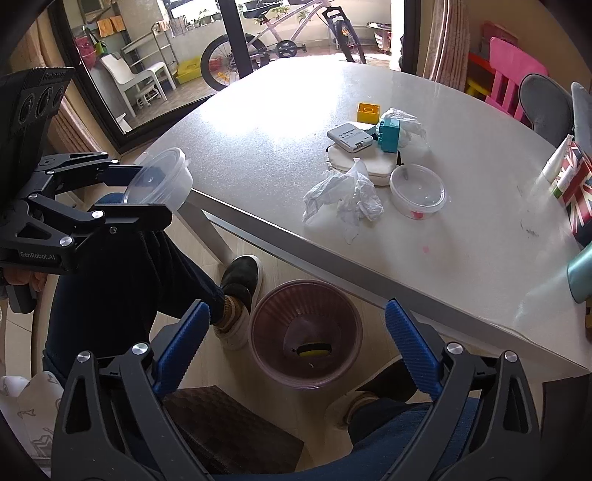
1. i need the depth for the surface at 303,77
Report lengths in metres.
0.42 meters.
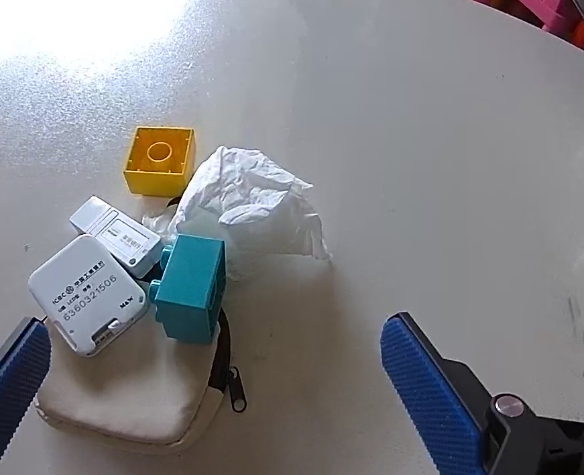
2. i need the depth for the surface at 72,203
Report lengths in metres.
0.20 meters.
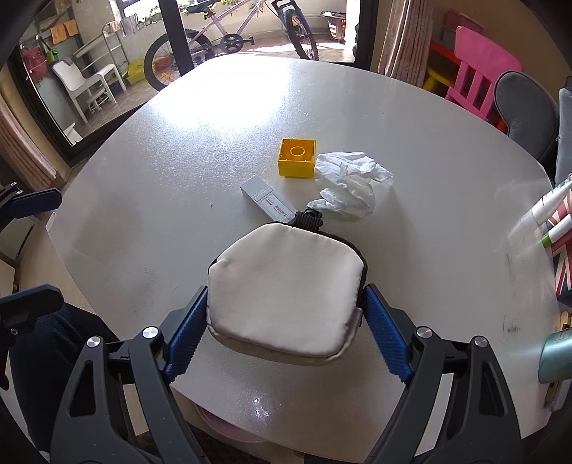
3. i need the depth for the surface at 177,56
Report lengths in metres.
0.79 meters.
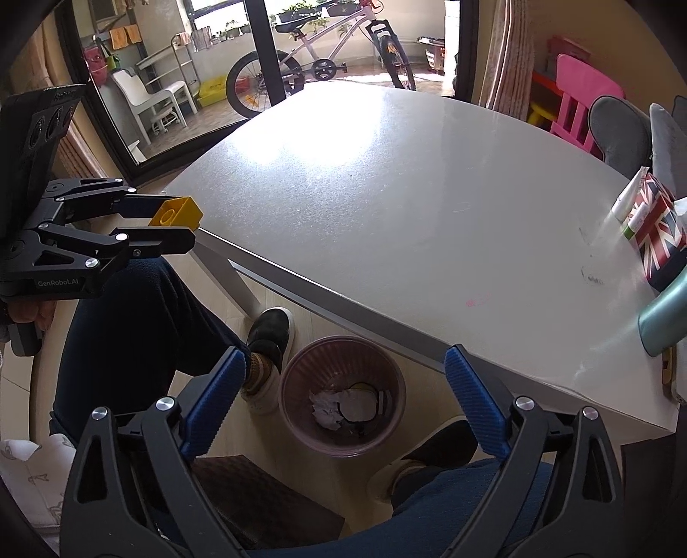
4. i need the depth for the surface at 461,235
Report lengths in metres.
0.25 meters.
